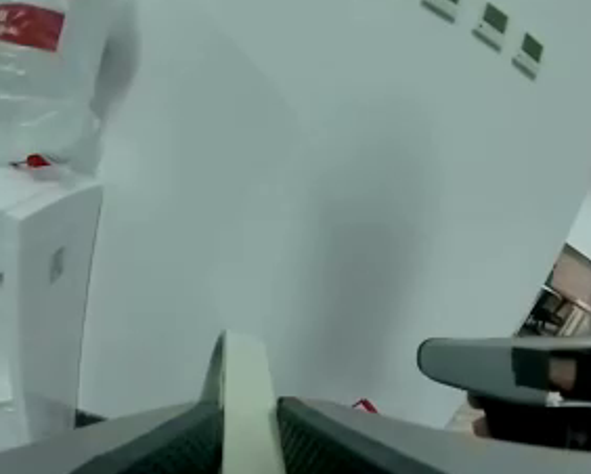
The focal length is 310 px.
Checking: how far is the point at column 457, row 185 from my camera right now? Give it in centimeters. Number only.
68.2
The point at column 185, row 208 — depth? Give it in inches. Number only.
23.9
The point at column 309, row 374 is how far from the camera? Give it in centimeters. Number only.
77.7
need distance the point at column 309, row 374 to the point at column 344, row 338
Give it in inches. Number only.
5.4
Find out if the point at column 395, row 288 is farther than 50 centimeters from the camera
Yes.
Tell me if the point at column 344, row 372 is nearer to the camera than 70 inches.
Yes.
